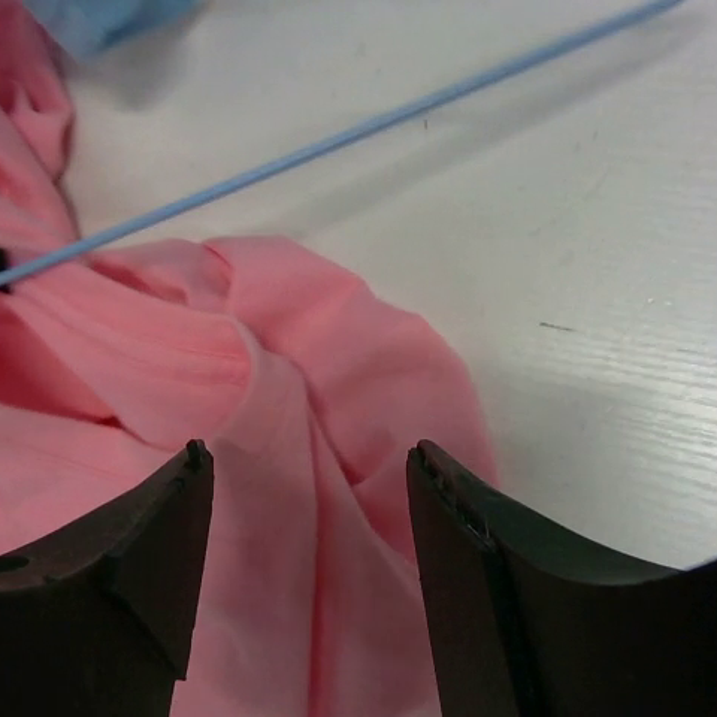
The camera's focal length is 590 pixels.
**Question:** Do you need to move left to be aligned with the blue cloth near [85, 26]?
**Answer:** Yes

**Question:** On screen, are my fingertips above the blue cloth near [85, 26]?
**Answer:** No.

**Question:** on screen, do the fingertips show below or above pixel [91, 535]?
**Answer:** Above.

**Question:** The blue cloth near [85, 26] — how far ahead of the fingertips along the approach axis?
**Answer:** Approx. 13.7 cm.

